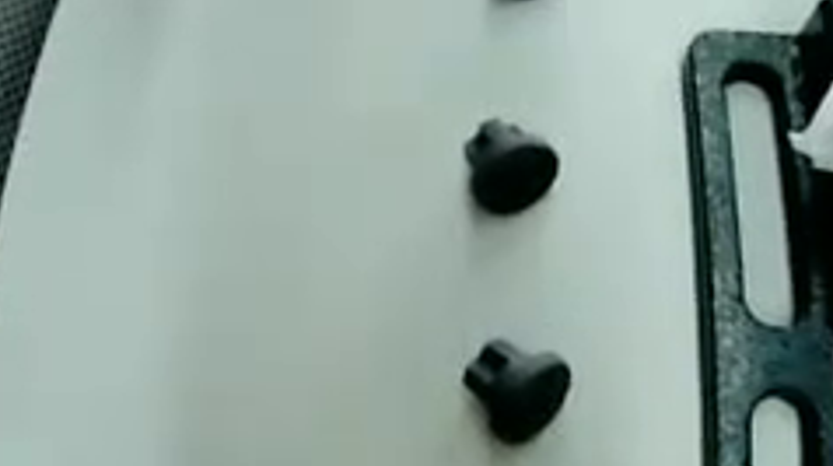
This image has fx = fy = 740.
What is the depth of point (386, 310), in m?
0.149
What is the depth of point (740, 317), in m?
0.141
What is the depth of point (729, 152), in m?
0.152
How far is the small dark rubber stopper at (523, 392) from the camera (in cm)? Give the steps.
True size: about 1.8 cm
Opposite edges: (482, 351), (551, 420)
Size in the image = sqrt((551 - 482)^2 + (420 - 351)^2) = 98 px
Depth = focal length * true size / size in the image = 740 * 1.8 / 98 = 13.6 cm
